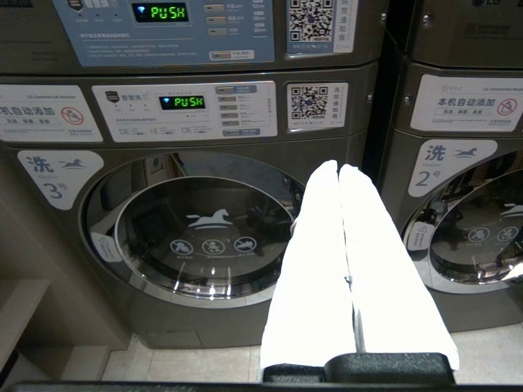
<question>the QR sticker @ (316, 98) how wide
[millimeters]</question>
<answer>96 millimeters</answer>
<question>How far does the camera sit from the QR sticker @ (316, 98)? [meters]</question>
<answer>0.597 meters</answer>
